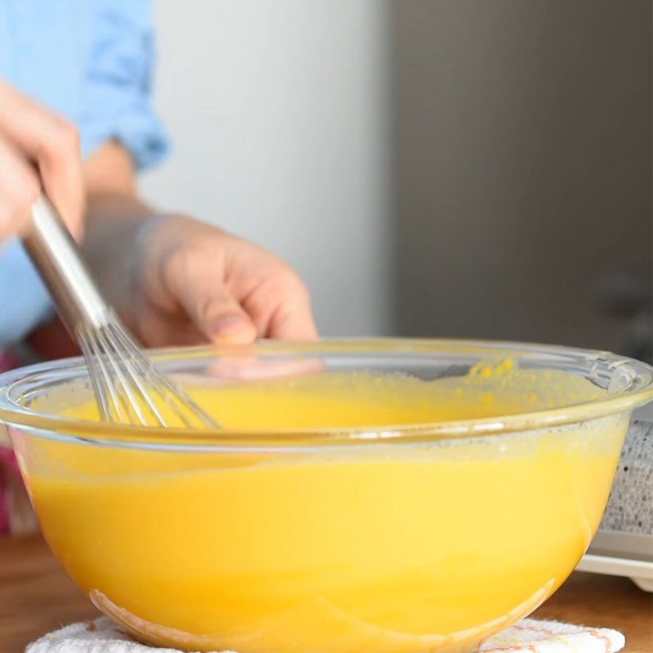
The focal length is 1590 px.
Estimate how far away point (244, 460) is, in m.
0.57
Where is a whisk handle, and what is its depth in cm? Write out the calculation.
Position in the image: (63, 268)
Endpoints: (33, 205), (92, 326)
Size in the image = √((92 − 33)² + (326 − 205)²) = 135 px
Real size ≈ 6.0 cm
Depth = focal length × real size ÷ size in the image = 1590 × 6.0 ÷ 135 = 70.7 cm
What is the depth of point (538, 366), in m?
0.73
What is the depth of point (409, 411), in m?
0.76
